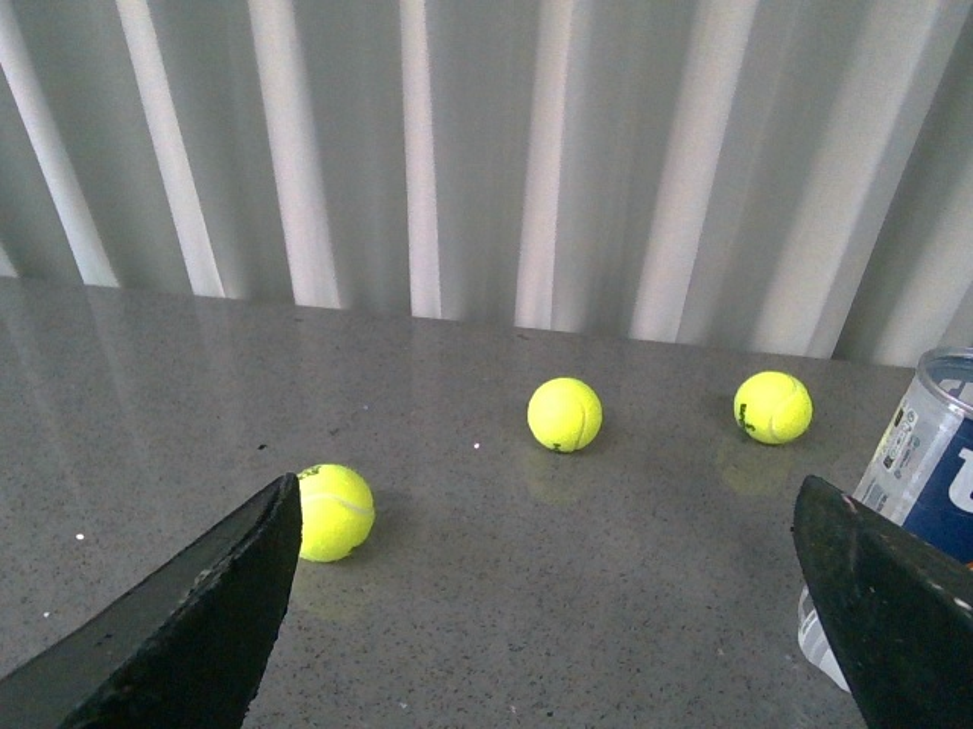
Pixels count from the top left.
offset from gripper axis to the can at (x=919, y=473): Right: 20.6cm; down: 12.2cm.
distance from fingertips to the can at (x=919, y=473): 28.5cm.
